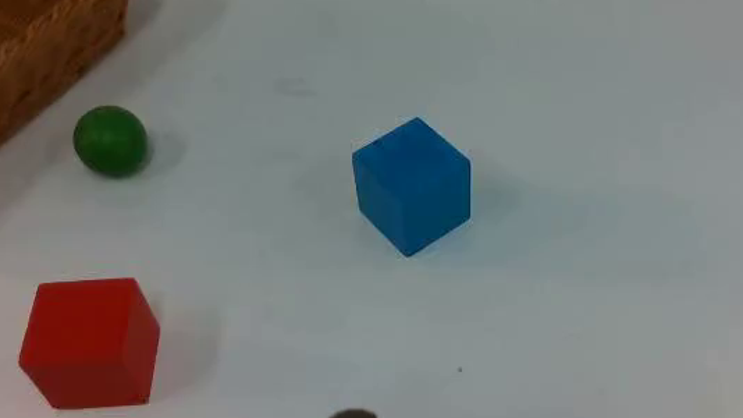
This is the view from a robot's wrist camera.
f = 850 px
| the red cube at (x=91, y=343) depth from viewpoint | 40.9 cm |
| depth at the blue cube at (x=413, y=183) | 46.6 cm |
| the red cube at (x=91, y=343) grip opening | 7.0 cm |
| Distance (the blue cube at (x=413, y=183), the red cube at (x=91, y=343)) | 18.3 cm |
